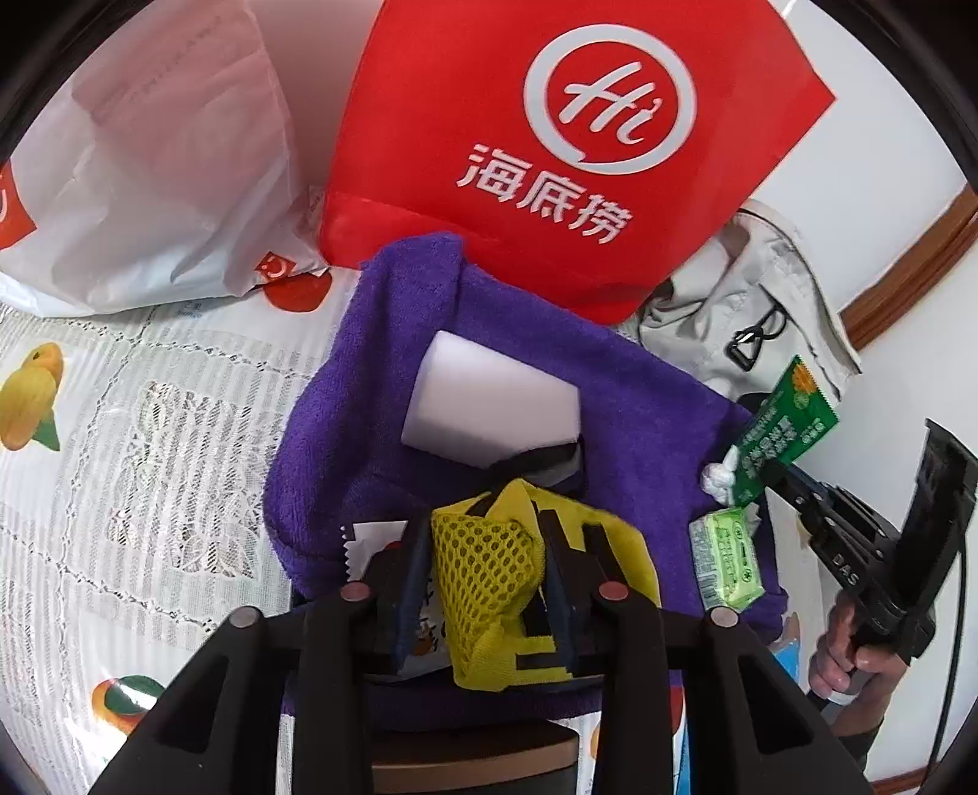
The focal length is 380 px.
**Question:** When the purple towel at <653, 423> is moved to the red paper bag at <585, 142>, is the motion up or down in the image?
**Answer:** Up.

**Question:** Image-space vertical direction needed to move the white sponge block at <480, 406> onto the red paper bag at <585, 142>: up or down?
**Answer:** Up.

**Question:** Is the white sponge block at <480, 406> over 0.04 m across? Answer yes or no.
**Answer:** Yes.

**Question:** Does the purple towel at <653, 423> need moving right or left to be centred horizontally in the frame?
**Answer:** Left.

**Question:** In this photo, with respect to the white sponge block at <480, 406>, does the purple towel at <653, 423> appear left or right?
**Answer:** Right.

